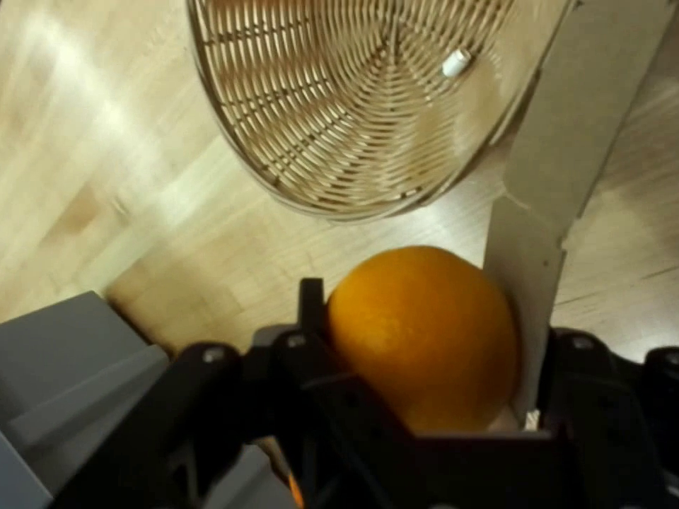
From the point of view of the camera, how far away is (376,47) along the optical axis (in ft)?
0.82

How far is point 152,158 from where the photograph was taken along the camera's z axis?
36.7cm

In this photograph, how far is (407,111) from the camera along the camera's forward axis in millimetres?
245

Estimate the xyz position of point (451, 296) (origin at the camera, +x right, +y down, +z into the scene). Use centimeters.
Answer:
(2.8, 1.1, 13.2)

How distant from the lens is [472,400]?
129 mm

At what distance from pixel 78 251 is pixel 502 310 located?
1.429 feet

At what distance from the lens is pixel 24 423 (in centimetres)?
33.9

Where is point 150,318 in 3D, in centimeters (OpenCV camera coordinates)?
(-16.6, 5.6, 44.7)

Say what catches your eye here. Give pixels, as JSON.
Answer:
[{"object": "bent cardboard strip", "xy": [575, 120]}]

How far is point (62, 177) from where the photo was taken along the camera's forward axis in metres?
0.44

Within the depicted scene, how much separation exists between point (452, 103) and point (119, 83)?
0.24 m

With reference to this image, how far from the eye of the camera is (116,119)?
37.2 centimetres

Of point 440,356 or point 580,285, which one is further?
point 580,285

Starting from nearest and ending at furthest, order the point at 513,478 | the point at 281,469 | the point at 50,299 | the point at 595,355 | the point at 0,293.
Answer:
the point at 513,478 → the point at 595,355 → the point at 281,469 → the point at 50,299 → the point at 0,293

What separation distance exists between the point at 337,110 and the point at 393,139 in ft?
0.12

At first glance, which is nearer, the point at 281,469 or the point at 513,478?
the point at 513,478

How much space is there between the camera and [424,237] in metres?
0.28
